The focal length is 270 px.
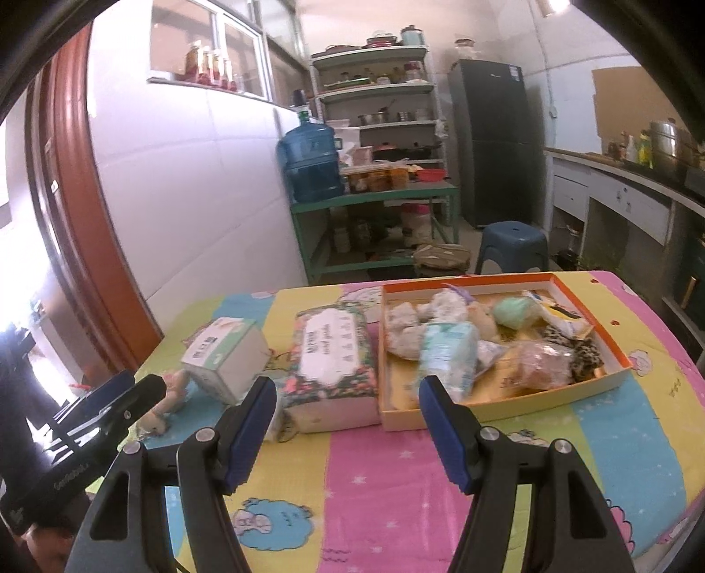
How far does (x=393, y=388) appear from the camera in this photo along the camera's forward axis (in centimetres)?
27.3

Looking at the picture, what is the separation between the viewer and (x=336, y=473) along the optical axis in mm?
209

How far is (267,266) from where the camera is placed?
3.310ft

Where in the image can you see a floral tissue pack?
(331, 353)

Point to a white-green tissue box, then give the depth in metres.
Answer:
(225,353), 0.275 metres

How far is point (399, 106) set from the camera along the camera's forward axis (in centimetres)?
194.2

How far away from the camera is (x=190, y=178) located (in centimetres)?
55.6

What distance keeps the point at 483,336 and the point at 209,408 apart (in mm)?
339

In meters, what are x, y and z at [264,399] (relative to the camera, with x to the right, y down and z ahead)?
(-0.034, 0.037, 0.102)

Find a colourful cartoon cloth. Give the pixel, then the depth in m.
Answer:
[396, 485], 0.190 m

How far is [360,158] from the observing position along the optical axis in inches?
60.53

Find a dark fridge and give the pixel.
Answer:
[488,141]

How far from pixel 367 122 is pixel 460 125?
813 mm

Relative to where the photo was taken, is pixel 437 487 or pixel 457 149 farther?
pixel 457 149

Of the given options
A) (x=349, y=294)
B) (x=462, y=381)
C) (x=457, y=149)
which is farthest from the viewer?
(x=457, y=149)

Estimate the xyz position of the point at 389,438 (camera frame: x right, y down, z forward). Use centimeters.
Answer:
(3.8, 12.2, 23.0)

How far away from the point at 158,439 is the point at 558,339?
0.499 metres

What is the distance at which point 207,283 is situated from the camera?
2.125ft

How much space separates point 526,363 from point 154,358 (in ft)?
1.856

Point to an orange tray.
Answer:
(614, 373)

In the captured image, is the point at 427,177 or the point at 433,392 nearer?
the point at 433,392

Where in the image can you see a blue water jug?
[313, 161]

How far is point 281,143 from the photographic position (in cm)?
111.9
